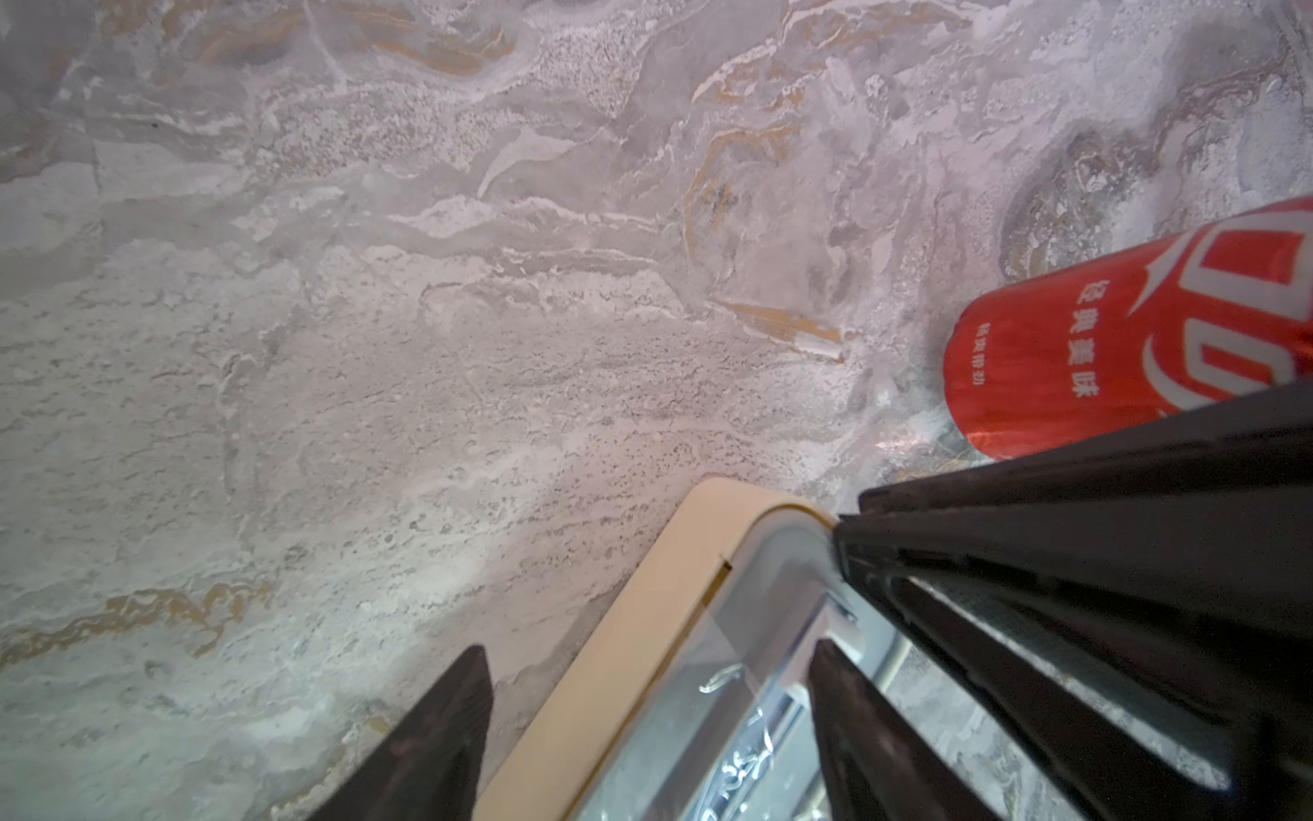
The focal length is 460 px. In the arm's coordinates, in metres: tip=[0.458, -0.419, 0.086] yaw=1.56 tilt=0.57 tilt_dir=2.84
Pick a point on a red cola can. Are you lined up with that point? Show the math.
Red cola can: pixel (1164, 329)
Spot straight below the gripper: (617, 570)
Gap right in the image ≈ 0.126 m
Gap up in the image ≈ 0.067 m
Image right, in the arm's axes = (cos(yaw), sin(yaw)) = (cos(1.56), sin(1.56)) = (0.011, 1.000)
Image up, in the arm's axes = (-sin(yaw), cos(yaw)) = (-1.000, 0.011)
Move = gap right · image right + gap up · image up = 0.126 · (0.011, 1.000) + 0.067 · (-1.000, 0.011) = (-0.066, 0.127) m
Target = tip + move = (0.458, -0.419) + (-0.066, 0.127) = (0.392, -0.292) m
Distance to move = √((-0.066)² + 0.127²) = 0.143 m
Lined up (within 0.02 m)? 0.143 ≥ 0.02, so no
